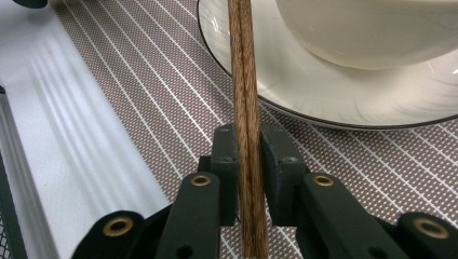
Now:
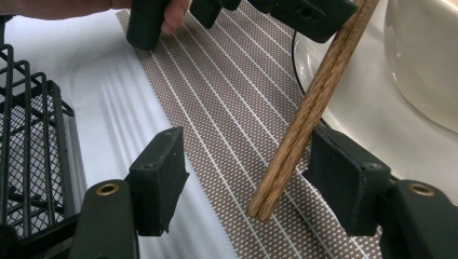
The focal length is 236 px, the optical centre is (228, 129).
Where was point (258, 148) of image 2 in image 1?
[181, 100]
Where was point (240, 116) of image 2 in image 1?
[165, 74]
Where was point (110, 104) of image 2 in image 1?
[41, 77]
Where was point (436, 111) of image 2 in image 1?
[313, 46]
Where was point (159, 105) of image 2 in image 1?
[89, 73]
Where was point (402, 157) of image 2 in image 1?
[296, 90]
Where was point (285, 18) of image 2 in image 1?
moved
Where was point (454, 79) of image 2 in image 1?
[307, 13]
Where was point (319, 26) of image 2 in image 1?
moved
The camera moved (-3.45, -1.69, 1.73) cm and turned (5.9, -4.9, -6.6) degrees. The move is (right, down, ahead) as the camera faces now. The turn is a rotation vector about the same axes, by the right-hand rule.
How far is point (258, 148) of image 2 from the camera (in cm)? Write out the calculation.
Match in image 1: (181, 100)
Lens distortion: small
With the camera's turn undone = (181, 100) rotated by (-5.9, 4.9, 6.6) degrees = (204, 121)
Disparity in x = 204 - 258 = -54 px
Pixels from centre = 204 - 228 = -24 px
Depth = (focal length × move right - pixels from centre × move ahead) / disparity = (236 × (-3.45) - (-24) × 1.73) / (-54) = (-814.2 - (-41.52)) / (-54) = -772.68 / (-54) = 14.3 cm
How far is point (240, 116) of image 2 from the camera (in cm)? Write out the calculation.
Match in image 1: (165, 74)
Lens distortion: small
With the camera's turn undone = (165, 74) rotated by (-5.9, 4.9, 6.6) degrees = (192, 94)
Disparity in x = 192 - 240 = -48 px
Pixels from centre = 192 - 228 = -36 px
Depth = (focal length × move right - pixels from centre × move ahead) / disparity = (236 × (-3.45) - (-36) × 1.73) / (-48) = (-814.2 - (-62.28)) / (-48) = -751.92 / (-48) = 15.7 cm
